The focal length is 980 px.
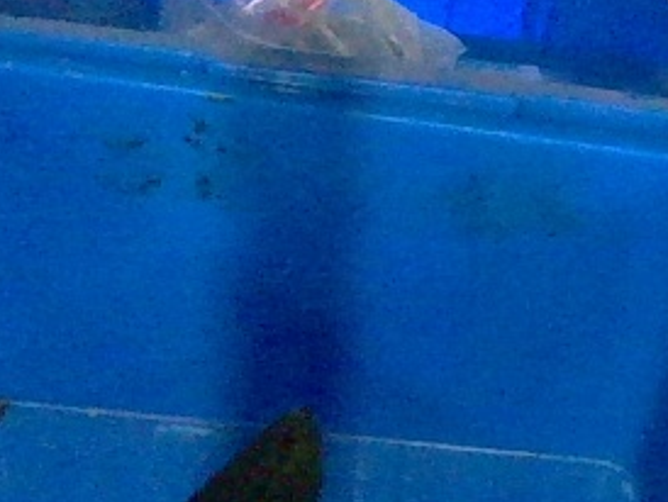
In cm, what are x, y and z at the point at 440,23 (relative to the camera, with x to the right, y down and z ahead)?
(9.1, -19.6, 82.8)

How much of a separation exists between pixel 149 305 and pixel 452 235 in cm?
12.5

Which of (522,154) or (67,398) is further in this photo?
(67,398)

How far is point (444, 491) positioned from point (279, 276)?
115 mm

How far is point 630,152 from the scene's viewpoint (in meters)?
0.357

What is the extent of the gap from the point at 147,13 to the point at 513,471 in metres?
0.403

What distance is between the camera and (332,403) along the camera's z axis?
0.425 metres

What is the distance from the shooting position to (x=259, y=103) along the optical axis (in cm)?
36.1

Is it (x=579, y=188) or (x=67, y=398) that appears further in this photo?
(x=67, y=398)

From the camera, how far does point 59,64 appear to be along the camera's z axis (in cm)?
36.4

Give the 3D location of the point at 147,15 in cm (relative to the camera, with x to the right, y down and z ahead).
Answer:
(-12.2, -15.6, 66.3)

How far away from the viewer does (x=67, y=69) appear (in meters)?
0.363

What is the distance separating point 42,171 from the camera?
0.380 m

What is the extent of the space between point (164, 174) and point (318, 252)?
0.214 ft

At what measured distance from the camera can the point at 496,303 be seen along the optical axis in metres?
0.395

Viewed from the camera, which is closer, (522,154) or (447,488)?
(522,154)

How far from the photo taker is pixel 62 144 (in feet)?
1.228
